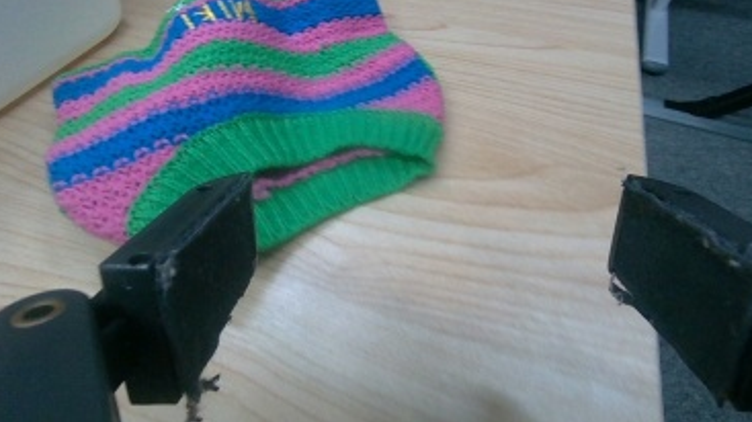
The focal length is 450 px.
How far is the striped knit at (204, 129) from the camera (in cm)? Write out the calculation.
Real size ≈ 15.3 cm
Edges: (55, 198), (400, 40)
Size in the image = sqrt((400 - 55)^2 + (198 - 40)^2) = 379 px
Depth = focal length * real size / size in the image = 450 * 15.3 / 379 = 18.2 cm
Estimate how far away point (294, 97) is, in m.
0.18
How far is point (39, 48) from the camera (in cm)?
20.5
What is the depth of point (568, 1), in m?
0.29
